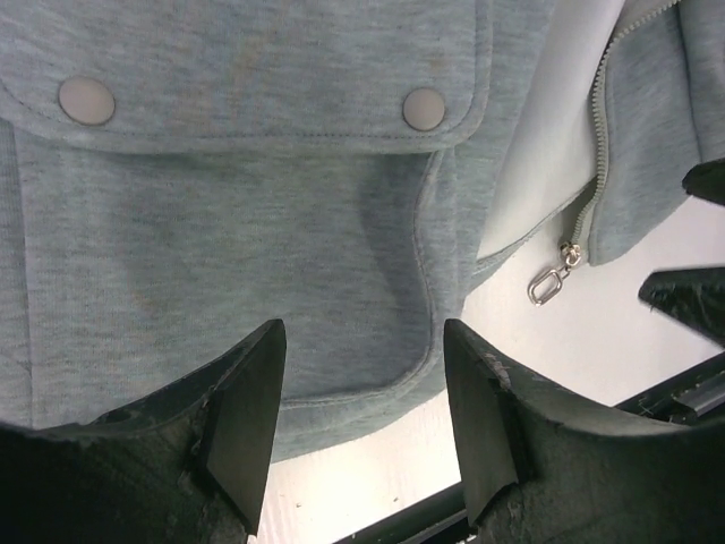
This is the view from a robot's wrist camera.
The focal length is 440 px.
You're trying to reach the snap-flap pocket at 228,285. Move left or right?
left
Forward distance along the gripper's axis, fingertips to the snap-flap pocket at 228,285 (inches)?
1.3 in
